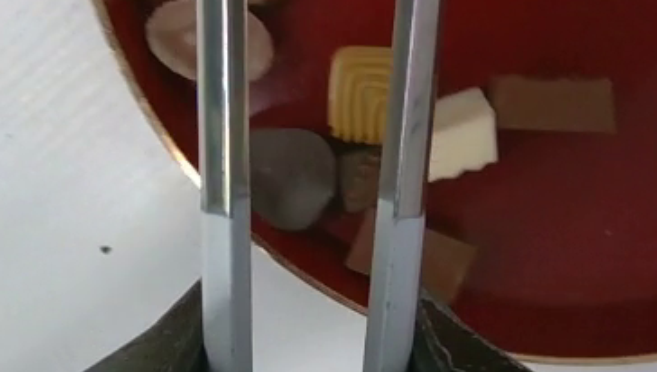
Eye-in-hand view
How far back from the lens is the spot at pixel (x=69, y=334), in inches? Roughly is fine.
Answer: 11 in
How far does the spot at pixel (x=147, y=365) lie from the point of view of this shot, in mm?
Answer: 94 mm
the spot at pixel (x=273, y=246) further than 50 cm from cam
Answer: no
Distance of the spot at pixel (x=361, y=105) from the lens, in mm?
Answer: 222 mm
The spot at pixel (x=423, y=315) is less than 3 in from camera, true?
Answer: no
